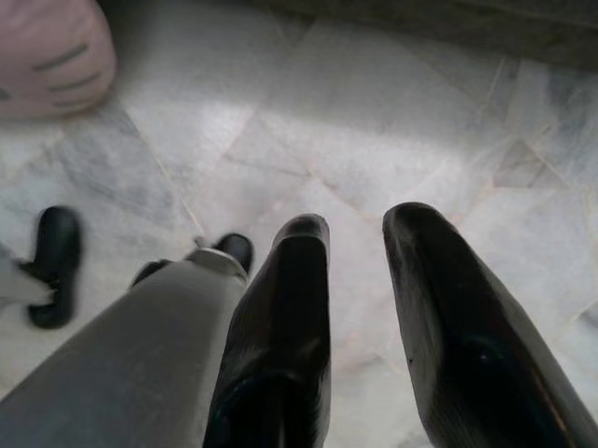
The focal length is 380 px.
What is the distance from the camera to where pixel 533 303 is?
67.3 cm

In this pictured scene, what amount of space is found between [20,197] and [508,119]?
2.750 feet

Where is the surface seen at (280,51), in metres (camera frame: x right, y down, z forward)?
(-0.032, -0.281, 0.641)

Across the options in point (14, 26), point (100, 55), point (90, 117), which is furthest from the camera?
point (90, 117)

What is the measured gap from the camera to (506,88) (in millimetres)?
655

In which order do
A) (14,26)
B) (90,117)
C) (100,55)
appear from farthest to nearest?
(90,117) > (100,55) > (14,26)

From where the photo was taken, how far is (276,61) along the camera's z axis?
0.641m

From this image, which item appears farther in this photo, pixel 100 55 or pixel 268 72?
pixel 268 72

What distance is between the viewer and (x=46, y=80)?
49.1 centimetres

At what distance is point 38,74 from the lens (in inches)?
18.63

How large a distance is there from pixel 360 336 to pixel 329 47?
1.662 feet

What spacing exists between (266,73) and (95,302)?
486mm

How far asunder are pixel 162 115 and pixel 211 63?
0.393ft

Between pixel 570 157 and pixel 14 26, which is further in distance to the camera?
pixel 570 157

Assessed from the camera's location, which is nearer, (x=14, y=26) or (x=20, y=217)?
(x=14, y=26)

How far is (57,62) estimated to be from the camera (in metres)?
0.471

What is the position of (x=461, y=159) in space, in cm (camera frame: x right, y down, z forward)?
(27.5, -9.9, 64.1)

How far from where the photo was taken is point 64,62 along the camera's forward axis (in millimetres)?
479

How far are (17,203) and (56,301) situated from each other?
17.9cm

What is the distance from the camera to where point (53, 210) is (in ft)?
1.978

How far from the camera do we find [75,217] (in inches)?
24.38

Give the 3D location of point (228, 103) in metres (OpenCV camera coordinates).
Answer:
(-0.120, -0.193, 0.637)

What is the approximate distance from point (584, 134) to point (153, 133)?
75.0 cm
